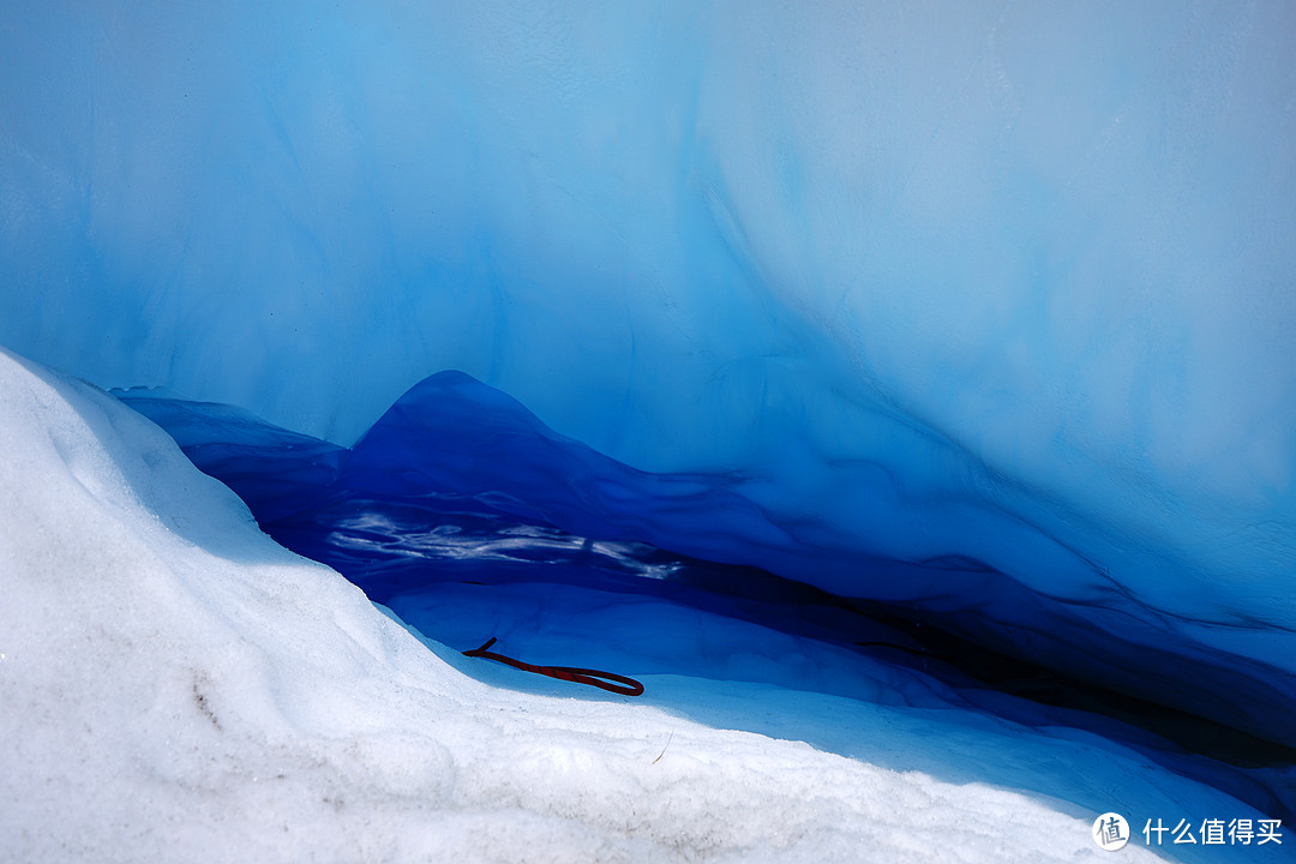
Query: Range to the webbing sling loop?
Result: around 2.21 m
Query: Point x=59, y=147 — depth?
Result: around 2.11 m
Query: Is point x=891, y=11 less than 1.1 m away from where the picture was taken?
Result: no
